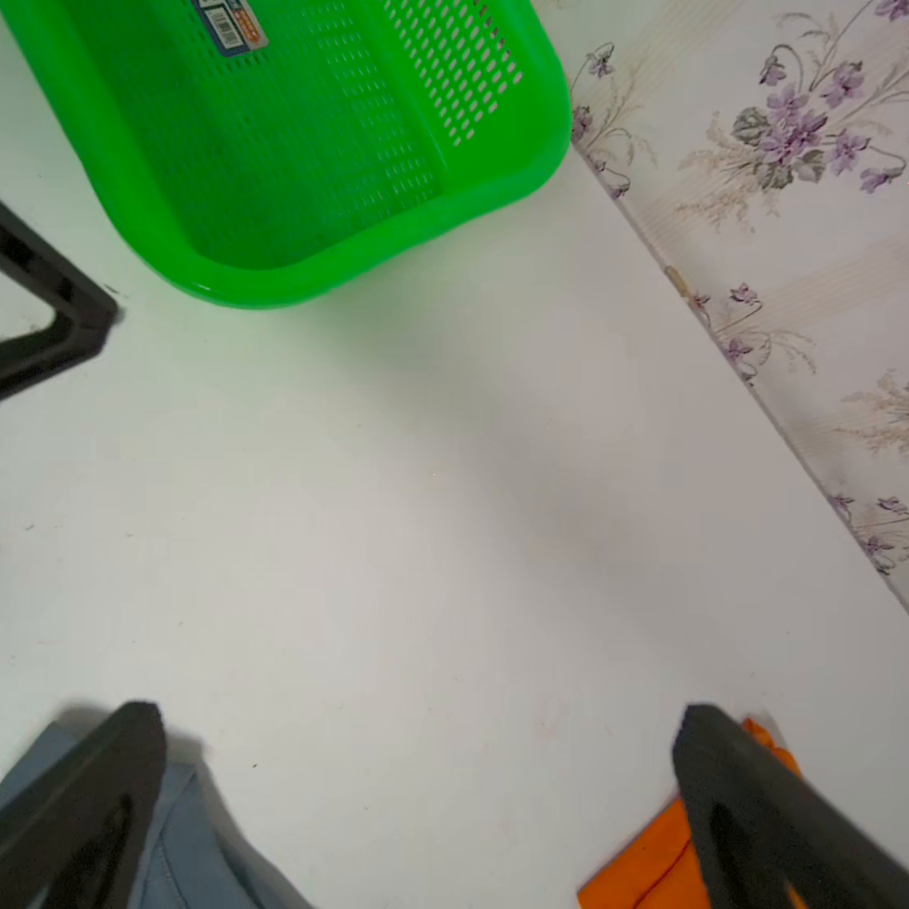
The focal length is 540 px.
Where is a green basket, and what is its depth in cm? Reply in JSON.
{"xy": [271, 163], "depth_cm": 34.8}
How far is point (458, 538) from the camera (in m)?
0.355
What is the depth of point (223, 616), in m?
0.298
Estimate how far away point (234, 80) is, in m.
0.348
